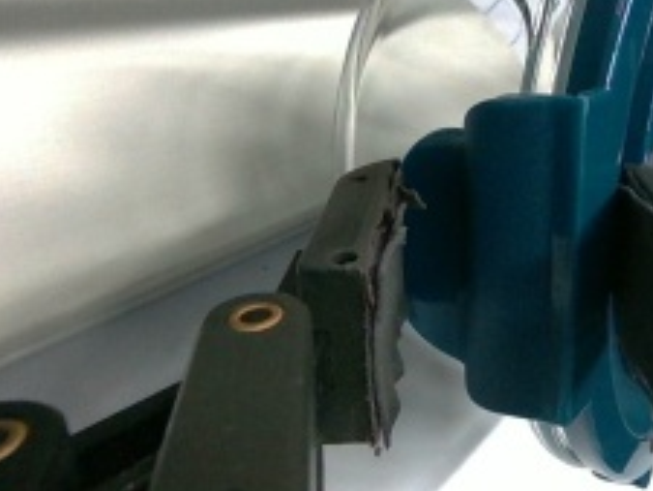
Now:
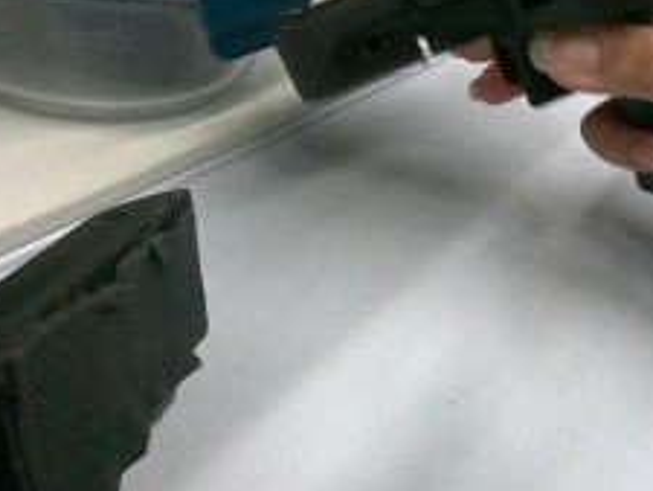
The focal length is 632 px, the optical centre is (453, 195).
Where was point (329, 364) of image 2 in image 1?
[427, 476]
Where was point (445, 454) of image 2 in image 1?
out of view
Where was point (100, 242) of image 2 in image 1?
on the gripper
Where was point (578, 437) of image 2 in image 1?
out of view
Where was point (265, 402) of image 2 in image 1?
out of view
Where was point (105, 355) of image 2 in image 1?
on the gripper
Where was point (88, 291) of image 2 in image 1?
on the gripper
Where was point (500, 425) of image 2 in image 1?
out of view
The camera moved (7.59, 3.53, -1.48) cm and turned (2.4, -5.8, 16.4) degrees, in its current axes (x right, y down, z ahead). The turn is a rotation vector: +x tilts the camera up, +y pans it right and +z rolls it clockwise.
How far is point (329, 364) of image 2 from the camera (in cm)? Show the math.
Match in image 1: (427, 476)
Lens distortion: small
With the camera's turn undone = (427, 476) rotated by (-2.4, 5.8, -16.4) degrees = (577, 497)
Disparity in x = 577 − 329 = 248 px
Pixels from centre = 577 − 453 = 124 px
Depth = (focal length × move right − pixels from centre × move ahead) / disparity = (632 × 7.59 − 124 × (-1.48)) / 248 = (4796.88 − (-183.52)) / 248 = 4980.4 / 248 = 20.1 cm
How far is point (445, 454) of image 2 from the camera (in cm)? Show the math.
Match in image 1: out of view, so can't triangulate
Estimated depth ≈ 19.1 cm
